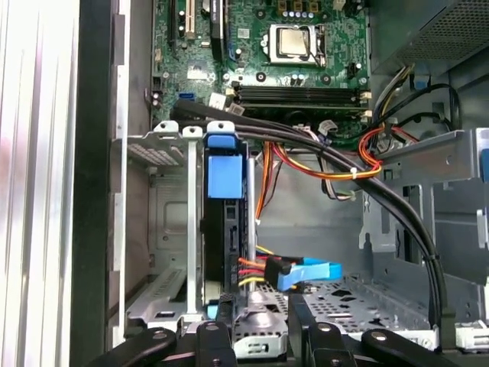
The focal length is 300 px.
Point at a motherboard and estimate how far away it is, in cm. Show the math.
Location: (276, 60)
Edges: (152, 68), (367, 68)
Size in the image = 367 − 152 = 215 px
Real size ≈ 24.6 cm
Distance = focal length × real size / size in the image = 300 × 24.6 / 215 = 34.3 cm
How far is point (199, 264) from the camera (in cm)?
19.3
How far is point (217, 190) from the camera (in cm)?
18.8
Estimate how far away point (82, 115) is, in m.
0.168
